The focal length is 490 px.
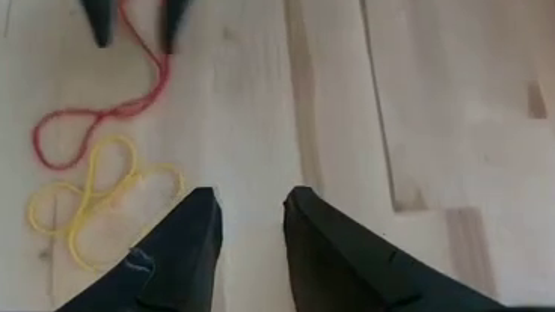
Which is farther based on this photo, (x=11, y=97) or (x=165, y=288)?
(x=11, y=97)

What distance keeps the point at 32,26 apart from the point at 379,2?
0.670 ft

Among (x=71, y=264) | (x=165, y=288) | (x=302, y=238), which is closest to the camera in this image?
(x=165, y=288)

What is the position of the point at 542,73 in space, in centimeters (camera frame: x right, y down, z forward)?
(14.0, -4.5, 28.0)

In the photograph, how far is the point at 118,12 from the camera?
0.278m

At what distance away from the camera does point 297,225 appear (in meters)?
0.094

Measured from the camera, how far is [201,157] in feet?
0.853

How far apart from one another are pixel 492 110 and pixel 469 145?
0.077ft

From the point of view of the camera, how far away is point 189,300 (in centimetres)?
6.3

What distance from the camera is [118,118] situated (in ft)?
0.861

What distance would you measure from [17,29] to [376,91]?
211 mm

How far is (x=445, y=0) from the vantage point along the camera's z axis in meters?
0.288

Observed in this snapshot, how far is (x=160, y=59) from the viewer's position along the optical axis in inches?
10.70

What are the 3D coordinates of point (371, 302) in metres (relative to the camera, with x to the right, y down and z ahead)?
(0.012, 0.019, 0.068)

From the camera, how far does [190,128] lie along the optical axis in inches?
10.36

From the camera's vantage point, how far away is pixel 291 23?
0.922 ft

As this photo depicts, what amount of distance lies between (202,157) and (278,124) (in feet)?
0.145

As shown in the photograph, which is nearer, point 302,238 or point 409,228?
point 302,238

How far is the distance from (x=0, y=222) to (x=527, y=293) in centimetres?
26.5

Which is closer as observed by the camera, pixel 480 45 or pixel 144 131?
pixel 144 131

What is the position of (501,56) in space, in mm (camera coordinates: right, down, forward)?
(120, -55, 281)

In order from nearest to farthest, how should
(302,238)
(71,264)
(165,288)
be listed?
(165,288) < (302,238) < (71,264)
